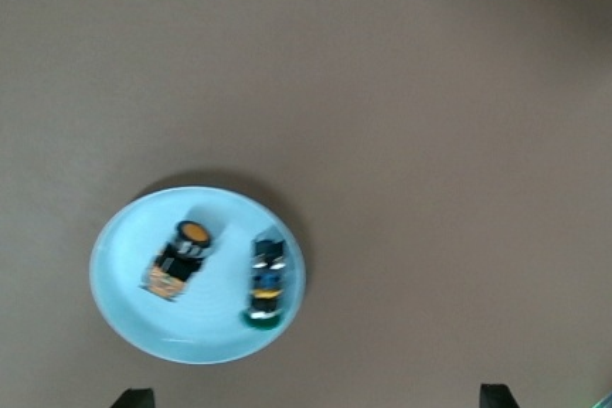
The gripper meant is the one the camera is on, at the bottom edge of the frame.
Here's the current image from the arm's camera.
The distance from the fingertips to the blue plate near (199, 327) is 41 centimeters.
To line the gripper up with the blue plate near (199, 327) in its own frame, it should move 14 centimeters left and 11 centimeters down.
